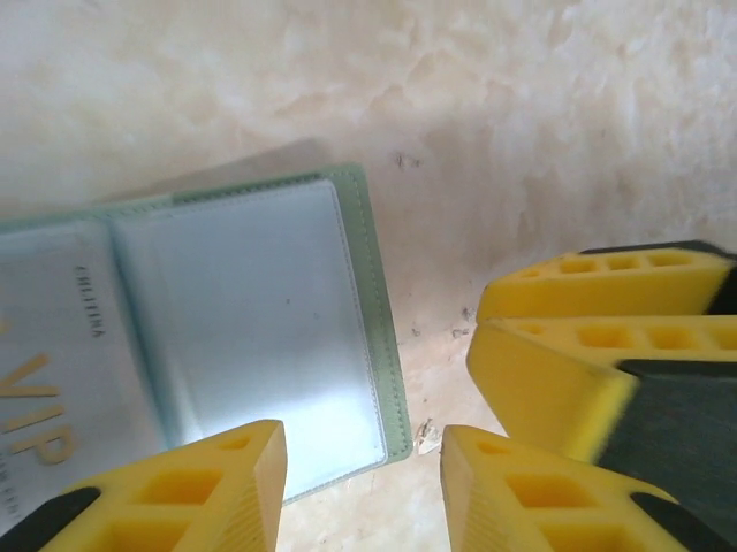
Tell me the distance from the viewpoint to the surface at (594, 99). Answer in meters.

approx. 0.26 meters

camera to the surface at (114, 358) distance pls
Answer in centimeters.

approx. 12 centimeters

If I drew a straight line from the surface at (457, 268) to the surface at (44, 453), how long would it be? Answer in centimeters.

approx. 16 centimeters

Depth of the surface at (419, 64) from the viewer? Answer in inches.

approx. 7 inches

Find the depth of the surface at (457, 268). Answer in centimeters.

approx. 20 centimeters

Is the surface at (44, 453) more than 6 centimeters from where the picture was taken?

yes

